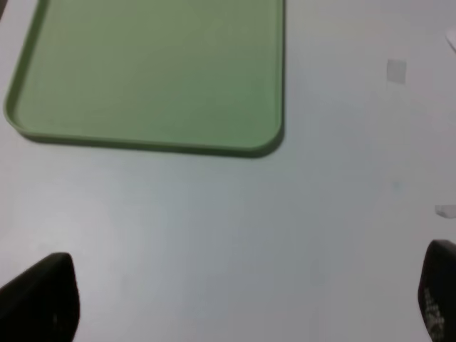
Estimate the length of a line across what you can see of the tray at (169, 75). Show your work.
Real size ~ 25.4 cm
Edges: (14, 76), (281, 78)
Size in the image = sqrt((281 - 14)**2 + (78 - 76)**2) = 267 px
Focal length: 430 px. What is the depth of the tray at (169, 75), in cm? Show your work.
Depth = focal length * real size / size in the image = 430 * 25.4 / 267 = 40.9 cm
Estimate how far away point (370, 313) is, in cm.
34.0
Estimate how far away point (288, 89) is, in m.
0.42
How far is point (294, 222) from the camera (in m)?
0.37
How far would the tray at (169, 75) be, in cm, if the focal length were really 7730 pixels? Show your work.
Depth = focal length * real size / size in the image = 7730 * 25.4 / 267 = 735.4 cm
